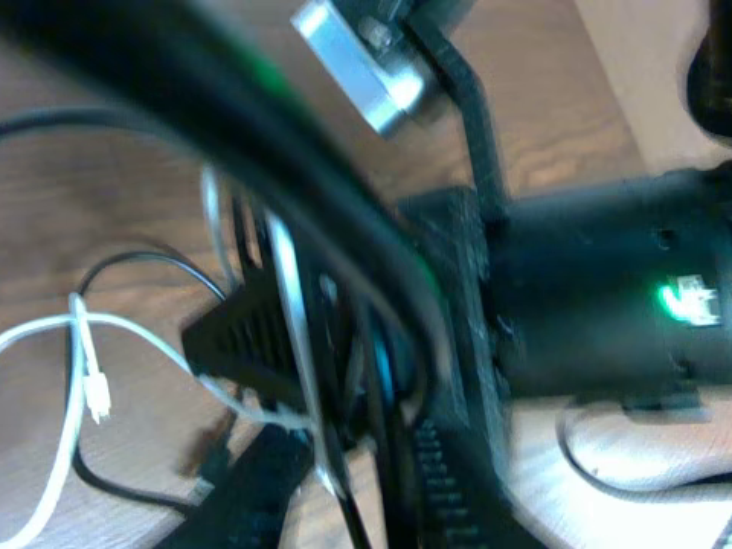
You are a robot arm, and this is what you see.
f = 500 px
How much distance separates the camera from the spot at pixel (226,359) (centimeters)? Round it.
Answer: Close to 15 cm.
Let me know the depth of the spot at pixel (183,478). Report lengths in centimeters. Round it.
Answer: Roughly 28 cm.
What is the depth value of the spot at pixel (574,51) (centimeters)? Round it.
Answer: Maybe 67 cm.
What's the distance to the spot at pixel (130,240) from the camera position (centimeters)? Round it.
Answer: Maybe 30 cm.
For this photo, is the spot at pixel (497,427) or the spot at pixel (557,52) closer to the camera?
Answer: The spot at pixel (497,427) is the nearer one.
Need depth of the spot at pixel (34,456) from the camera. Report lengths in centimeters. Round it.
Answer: Roughly 25 cm from the viewpoint.
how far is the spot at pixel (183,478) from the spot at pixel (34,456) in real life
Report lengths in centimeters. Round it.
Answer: About 8 cm.
